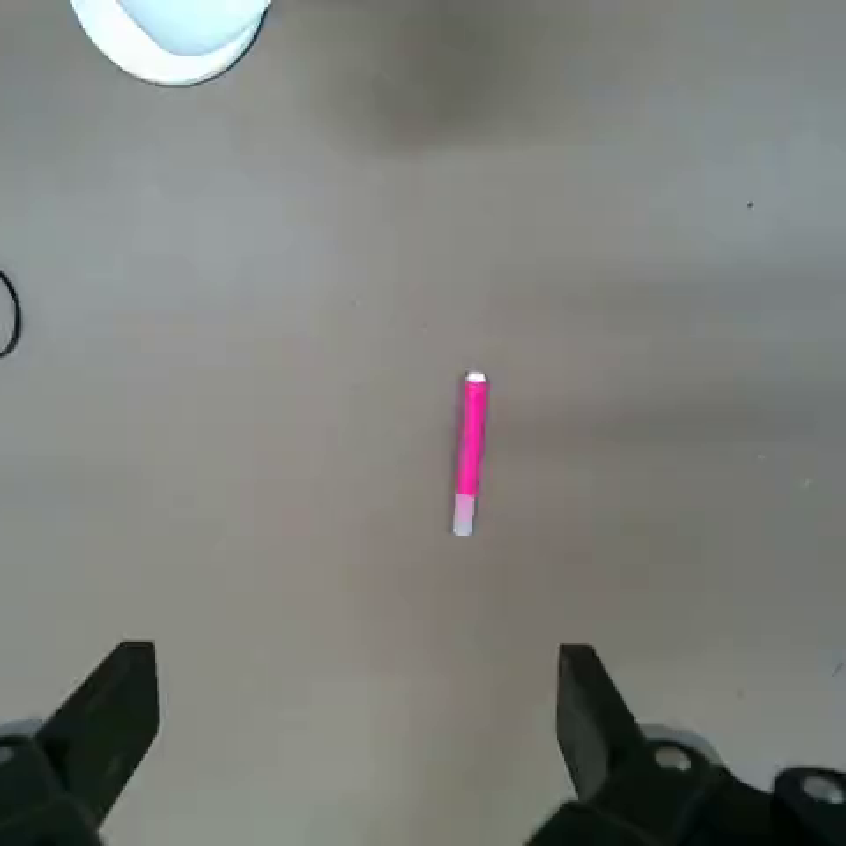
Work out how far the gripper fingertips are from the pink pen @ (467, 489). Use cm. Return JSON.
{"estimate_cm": 39.3}
